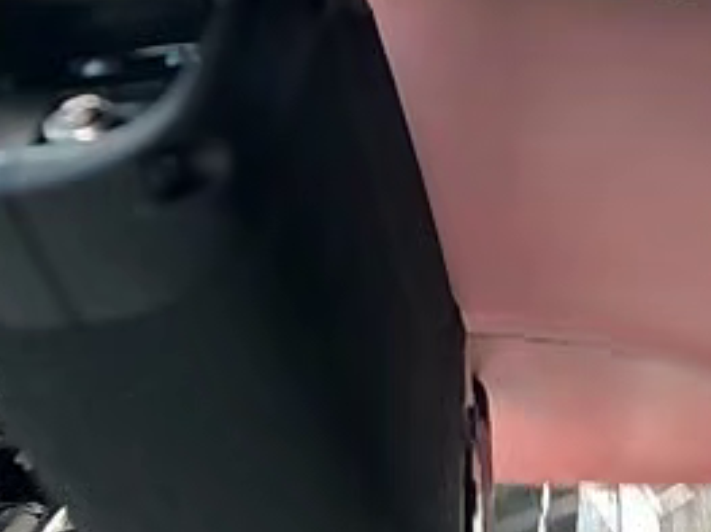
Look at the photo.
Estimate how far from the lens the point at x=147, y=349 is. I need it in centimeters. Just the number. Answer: 5.6
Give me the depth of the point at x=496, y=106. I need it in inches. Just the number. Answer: 3.4
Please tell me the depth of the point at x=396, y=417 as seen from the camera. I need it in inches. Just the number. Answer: 2.7
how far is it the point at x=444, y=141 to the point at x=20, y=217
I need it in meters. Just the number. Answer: 0.045
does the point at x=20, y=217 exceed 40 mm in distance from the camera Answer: yes
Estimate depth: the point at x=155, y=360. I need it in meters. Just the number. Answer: 0.057
